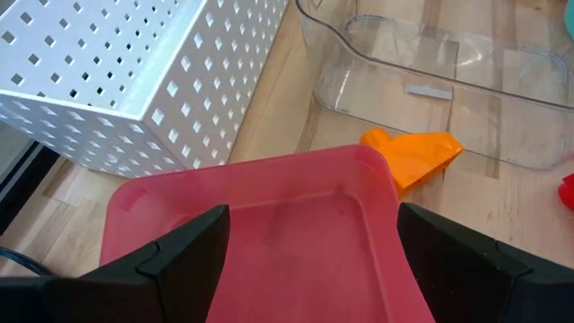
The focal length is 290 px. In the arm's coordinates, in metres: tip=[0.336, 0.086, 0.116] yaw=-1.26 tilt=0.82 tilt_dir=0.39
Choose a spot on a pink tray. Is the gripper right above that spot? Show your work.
Pink tray: pixel (268, 234)
Where the gripper would land: (317, 264)
Gap right in the picture ≈ -0.039 m
Gap up in the picture ≈ 0.024 m
Picture right, in the arm's axes = (cos(yaw), sin(yaw)) = (cos(-1.26), sin(-1.26)) = (0.306, -0.952)
Picture up, in the arm's axes = (-sin(yaw), cos(yaw)) = (0.952, 0.306)
Move = gap right · picture right + gap up · picture up = -0.039 · (0.306, -0.952) + 0.024 · (0.952, 0.306) = (0.011, 0.044) m
New position = tip + move = (0.336, 0.086) + (0.011, 0.044) = (0.347, 0.130) m
Distance to move = √(0.011² + 0.044²) = 0.045 m
Lined up (within 0.02 m)? 0.045 ≥ 0.02, so no
